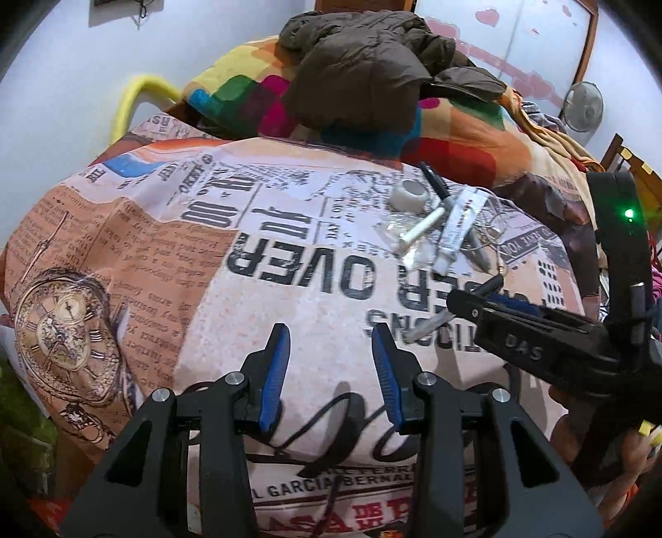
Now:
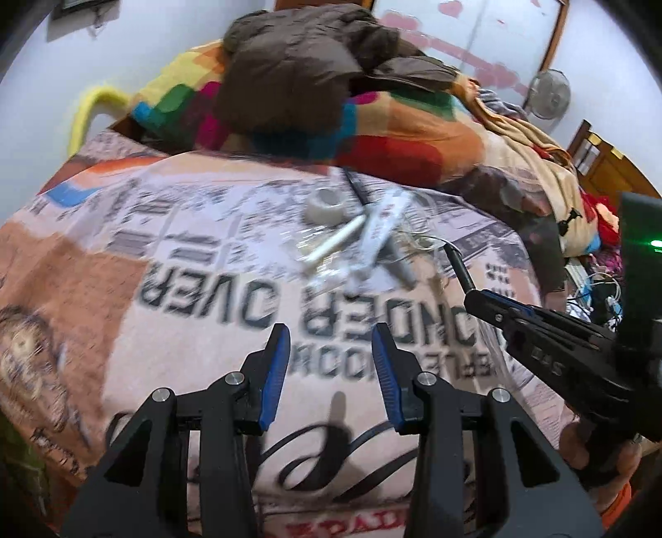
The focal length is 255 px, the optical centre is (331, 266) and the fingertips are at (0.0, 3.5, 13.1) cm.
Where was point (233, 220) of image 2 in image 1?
[322, 201]
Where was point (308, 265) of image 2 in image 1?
[402, 246]
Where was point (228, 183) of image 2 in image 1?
[308, 168]
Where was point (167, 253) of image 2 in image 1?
[256, 226]
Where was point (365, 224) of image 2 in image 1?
[445, 214]
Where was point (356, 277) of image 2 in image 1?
[446, 259]
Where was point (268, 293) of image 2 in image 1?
[366, 267]
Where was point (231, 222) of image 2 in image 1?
[320, 203]
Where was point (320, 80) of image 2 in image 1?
[397, 82]
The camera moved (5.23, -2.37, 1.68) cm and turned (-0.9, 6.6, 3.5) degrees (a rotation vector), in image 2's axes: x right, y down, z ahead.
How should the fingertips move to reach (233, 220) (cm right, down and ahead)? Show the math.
Same point in image 1: (322, 201)
Lens distortion: too large to triangulate
Estimated depth ~ 23.0 cm
Right of the camera ~ -9.5 cm
Down from the camera ~ -4.5 cm
Offset = (right, down, depth) - fingertips = (-9.5, -4.5, 23.0) - (0.0, 3.5, 13.1) = (-9.5, -8.0, 9.9) cm
If I closed now, would that point be between the fingertips? no
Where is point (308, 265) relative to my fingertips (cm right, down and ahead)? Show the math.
Same point in image 1: (402, 246)
Lens distortion: small
Corrected for the turn = (402, 246) rotated by (0.9, -6.6, -3.5) degrees = (370, 239)
Disparity in x = 370 - 308 = 62 px
Pixels from centre = 370 - 331 = 39 px
Depth = (focal length * move right - pixels from centre * move ahead) / disparity = (255 * 5.23 - 39 * 1.68) / 62 = (1333.65 - 65.52) / 62 = 1268.13 / 62 = 20.5 cm
Right of the camera = (x - centre x) * depth / focal length = (308 - 331) * 20.5 / 255 = -1.8 cm
Down from the camera = (y - centre y) * depth / focal length = (265 - 266) * 20.5 / 255 = -0.1 cm
Offset = (right, down, depth) - fingertips = (-1.8, -0.1, 20.5) - (0.0, 3.5, 13.1) = (-1.8, -3.6, 7.4) cm
If I closed now, would that point be between the fingertips? no
